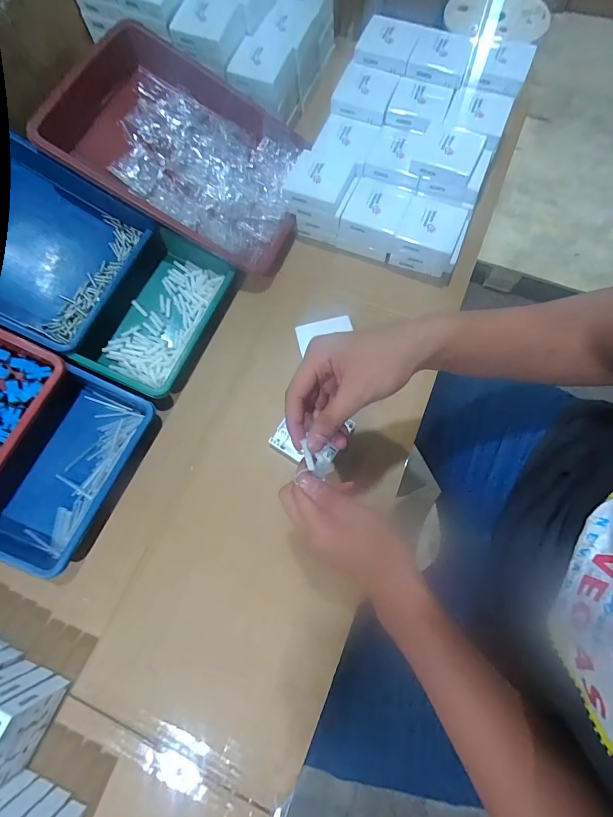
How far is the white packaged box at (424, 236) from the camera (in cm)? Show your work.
Opposite edges: (438, 199), (416, 272)
True size ≈ 11.8 cm
Apparent size = √((438 - 416)² + (272 - 199)²) = 76 px
Focal length ≈ 360 px
Distance = focal length · true size / apparent size = 360 · 11.8 / 76 = 55.9 cm
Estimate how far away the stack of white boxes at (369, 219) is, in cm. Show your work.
Opposite edges: (386, 183), (358, 255)
True size ≈ 12.2 cm
Apparent size = √((386 - 358)² + (255 - 183)²) = 77 px
Distance = focal length · true size / apparent size = 360 · 12.2 / 77 = 57.0 cm
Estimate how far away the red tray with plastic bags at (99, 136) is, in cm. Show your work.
Opposite edges: (58, 83), (294, 230)
True size ≈ 42.3 cm
Apparent size = √((294 - 58)² + (230 - 83)²) = 278 px
Distance = focal length · true size / apparent size = 360 · 42.3 / 278 = 54.8 cm
